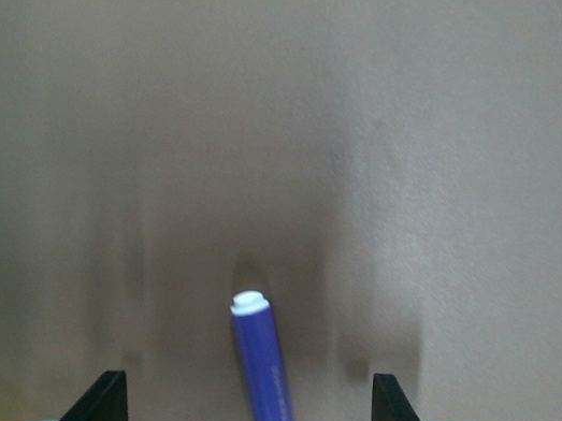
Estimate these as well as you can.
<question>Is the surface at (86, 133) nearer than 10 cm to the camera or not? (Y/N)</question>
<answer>N.</answer>
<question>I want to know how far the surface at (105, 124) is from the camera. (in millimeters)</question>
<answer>167 mm.</answer>
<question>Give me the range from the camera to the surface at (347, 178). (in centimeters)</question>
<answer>16.1 cm.</answer>
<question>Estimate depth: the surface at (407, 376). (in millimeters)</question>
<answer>161 mm.</answer>
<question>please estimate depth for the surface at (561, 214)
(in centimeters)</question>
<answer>15.6 cm.</answer>
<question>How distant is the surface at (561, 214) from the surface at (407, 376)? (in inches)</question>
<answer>3.3 in.</answer>
